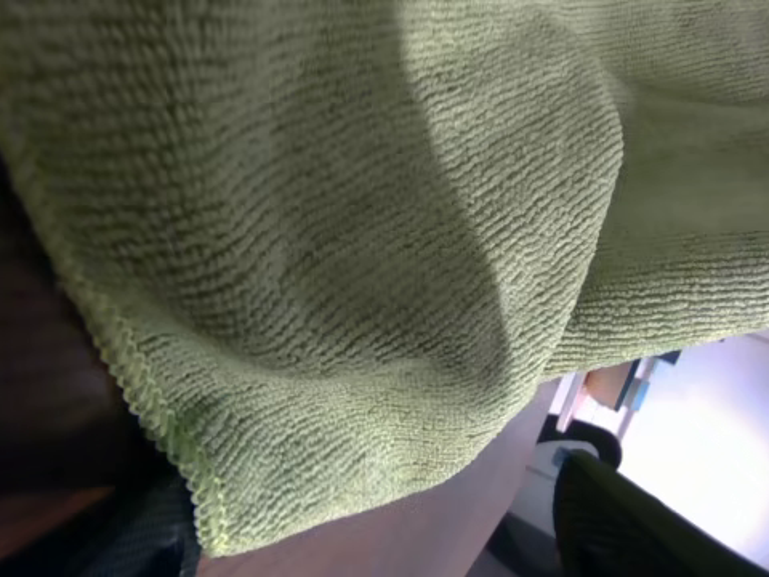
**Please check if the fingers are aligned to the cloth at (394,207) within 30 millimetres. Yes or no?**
No.

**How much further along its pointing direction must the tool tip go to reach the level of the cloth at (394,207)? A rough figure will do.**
22 millimetres or so.

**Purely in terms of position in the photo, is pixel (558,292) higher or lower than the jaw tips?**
In the photo, pixel (558,292) appears higher than the jaw tips.

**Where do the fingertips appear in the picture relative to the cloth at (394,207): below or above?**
In the picture, the fingertips are below the cloth at (394,207).

